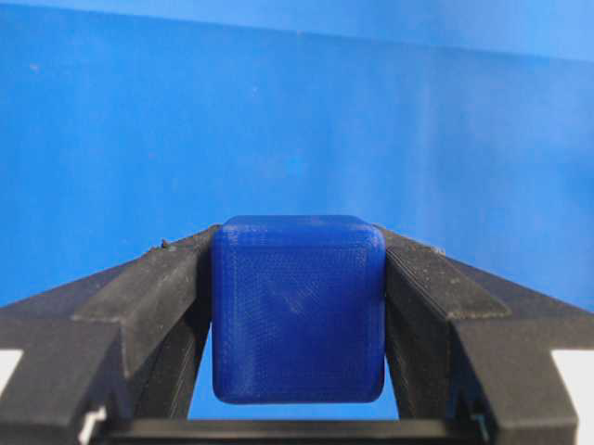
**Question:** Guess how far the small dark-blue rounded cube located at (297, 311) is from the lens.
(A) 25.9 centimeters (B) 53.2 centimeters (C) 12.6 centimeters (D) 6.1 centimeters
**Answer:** (C)

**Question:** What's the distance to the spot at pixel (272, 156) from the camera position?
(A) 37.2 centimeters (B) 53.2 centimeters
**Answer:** (A)

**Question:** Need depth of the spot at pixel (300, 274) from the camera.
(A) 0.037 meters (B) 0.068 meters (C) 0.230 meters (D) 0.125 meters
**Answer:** (D)

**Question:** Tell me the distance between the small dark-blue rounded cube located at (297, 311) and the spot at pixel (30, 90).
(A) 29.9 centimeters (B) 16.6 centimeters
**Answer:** (A)

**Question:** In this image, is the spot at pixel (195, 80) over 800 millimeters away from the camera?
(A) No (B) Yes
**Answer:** (A)

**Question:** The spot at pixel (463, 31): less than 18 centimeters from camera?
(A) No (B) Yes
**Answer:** (A)

